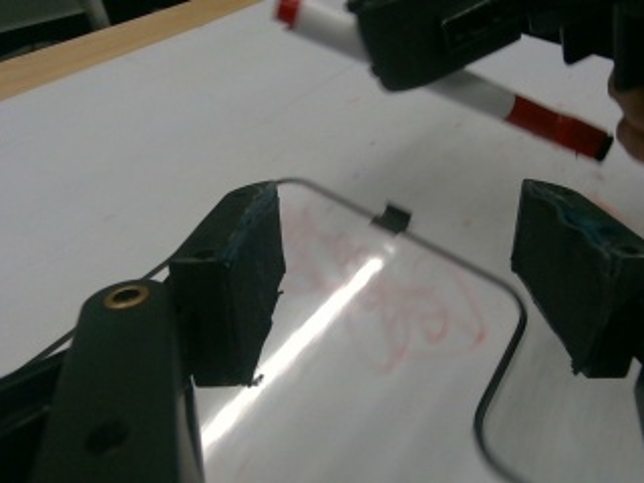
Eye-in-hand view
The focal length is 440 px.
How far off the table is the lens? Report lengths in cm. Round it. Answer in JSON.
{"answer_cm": 17}
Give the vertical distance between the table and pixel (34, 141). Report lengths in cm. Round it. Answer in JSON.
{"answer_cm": 0}
